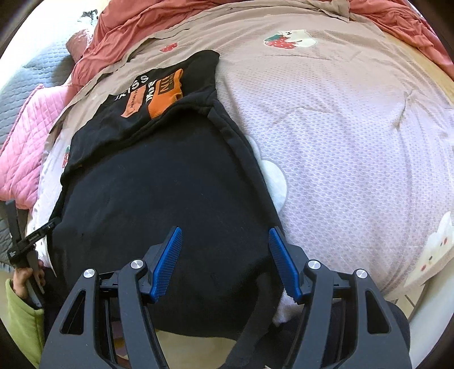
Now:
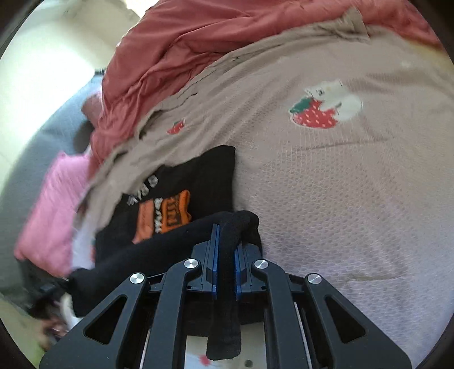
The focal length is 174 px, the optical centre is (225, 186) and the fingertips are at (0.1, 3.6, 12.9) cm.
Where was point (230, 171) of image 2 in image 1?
[215, 64]
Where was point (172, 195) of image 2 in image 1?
[166, 76]
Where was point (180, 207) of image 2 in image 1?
[174, 78]
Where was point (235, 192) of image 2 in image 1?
[217, 73]
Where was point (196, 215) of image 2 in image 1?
[186, 84]
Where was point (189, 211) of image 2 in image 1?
[181, 82]
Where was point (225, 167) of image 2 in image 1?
[211, 61]
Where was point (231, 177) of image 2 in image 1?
[216, 65]
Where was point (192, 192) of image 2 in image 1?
[184, 71]
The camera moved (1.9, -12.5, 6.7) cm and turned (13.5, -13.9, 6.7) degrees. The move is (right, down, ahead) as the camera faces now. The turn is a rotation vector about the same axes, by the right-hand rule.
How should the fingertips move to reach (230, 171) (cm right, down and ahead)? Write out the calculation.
Match in image 1: (215, 64)
Lens distortion: too large to triangulate
Depth ≈ 20.1 cm
Right of the camera = (x - centre x) × depth / focal length = (230 - 225) × 20.1 / 174 = 0.6 cm
Down from the camera = (y - centre y) × depth / focal length = (171 - 186) × 20.1 / 174 = -1.7 cm
Offset = (right, down, depth) - fingertips = (0.6, -1.7, 20.1) - (0.1, 3.6, 12.9) = (0.5, -5.3, 7.2) cm
If I closed now, would that point be between the fingertips? no
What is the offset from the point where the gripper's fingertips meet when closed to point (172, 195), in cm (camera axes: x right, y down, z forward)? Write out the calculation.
Match in image 1: (166, 76)
Lens distortion: too large to triangulate
Depth ≈ 22.7 cm
Right of the camera ≈ -7.2 cm
Down from the camera ≈ 1.2 cm
Offset = (right, down, depth) - fingertips = (-7.2, 1.2, 22.7) - (0.1, 3.6, 12.9) = (-7.3, -2.4, 9.8) cm
If I closed now, would that point be between the fingertips? no
